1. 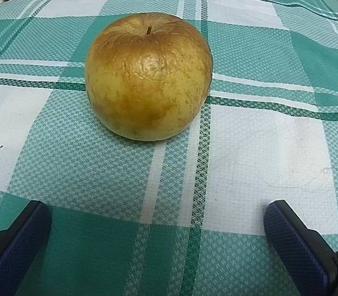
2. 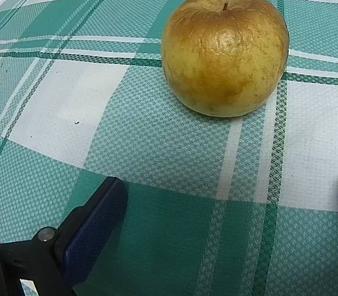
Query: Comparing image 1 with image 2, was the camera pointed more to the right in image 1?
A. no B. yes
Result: B
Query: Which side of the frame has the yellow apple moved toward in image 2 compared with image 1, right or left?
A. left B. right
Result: B
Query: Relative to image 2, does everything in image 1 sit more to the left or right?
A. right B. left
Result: B
